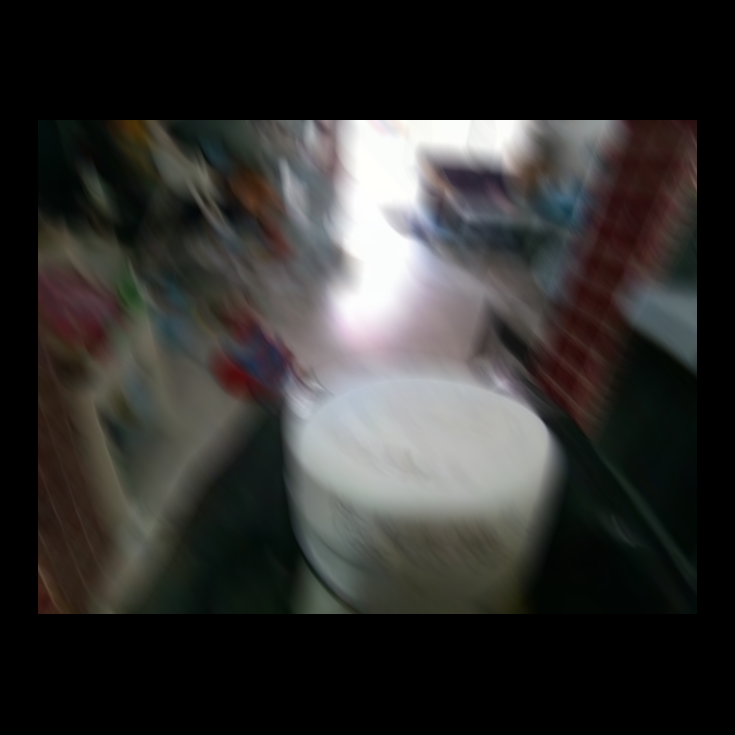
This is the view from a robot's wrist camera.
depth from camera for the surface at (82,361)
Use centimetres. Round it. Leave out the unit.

81

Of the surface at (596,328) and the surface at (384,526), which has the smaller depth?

surface at (384,526)

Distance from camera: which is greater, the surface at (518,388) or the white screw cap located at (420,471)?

surface at (518,388)

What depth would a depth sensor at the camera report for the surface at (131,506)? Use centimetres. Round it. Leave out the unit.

101

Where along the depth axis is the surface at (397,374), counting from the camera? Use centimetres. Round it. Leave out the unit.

7

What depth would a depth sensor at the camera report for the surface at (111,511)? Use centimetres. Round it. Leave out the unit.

90

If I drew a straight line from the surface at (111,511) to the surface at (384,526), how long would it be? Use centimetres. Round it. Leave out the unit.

105

